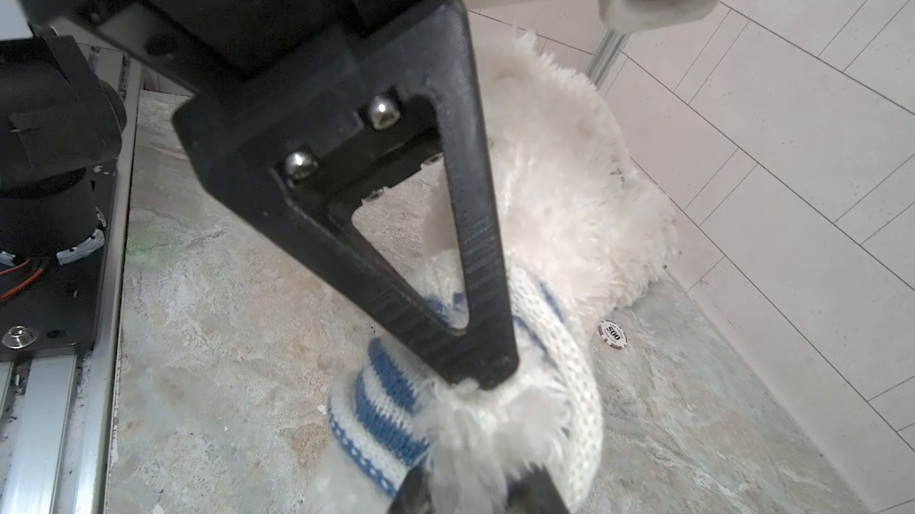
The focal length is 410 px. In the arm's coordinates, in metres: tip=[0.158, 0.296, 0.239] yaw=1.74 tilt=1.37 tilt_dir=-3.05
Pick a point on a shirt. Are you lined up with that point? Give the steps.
Shirt: pixel (385, 399)
Where the gripper would land if lowered vertically: (463, 490)
Gap right in the image: about -0.020 m
Gap up in the image: about 0.021 m
Image right, in the arm's axes = (cos(yaw), sin(yaw)) = (cos(1.74), sin(1.74)) = (-0.168, 0.986)
Image up, in the arm's axes = (-sin(yaw), cos(yaw)) = (-0.986, -0.168)
Move = gap right * image right + gap up * image up = -0.020 * (-0.168, 0.986) + 0.021 * (-0.986, -0.168) = (-0.017, -0.023) m
New position = tip + move = (0.158, 0.296) + (-0.017, -0.023) = (0.141, 0.273) m
Distance to move = sqrt((-0.017)^2 + (-0.023)^2) = 0.029 m
Lined up (within 0.02 m)? 0.029 >= 0.02, so no
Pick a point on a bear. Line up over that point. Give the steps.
Bear: pixel (570, 188)
Where the gripper would land if lowered vertically: (463, 490)
Gap right in the image: about 0.030 m
Gap up in the image: about 0.091 m
Image right, in the arm's axes = (cos(yaw), sin(yaw)) = (cos(1.74), sin(1.74)) = (-0.168, 0.986)
Image up, in the arm's axes = (-sin(yaw), cos(yaw)) = (-0.986, -0.168)
Move = gap right * image right + gap up * image up = 0.030 * (-0.168, 0.986) + 0.091 * (-0.986, -0.168) = (-0.095, 0.014) m
New position = tip + move = (0.158, 0.296) + (-0.095, 0.014) = (0.063, 0.310) m
Distance to move = sqrt((-0.095)^2 + 0.014^2) = 0.096 m
Already lined up (within 0.02 m)? 0.096 >= 0.02, so no
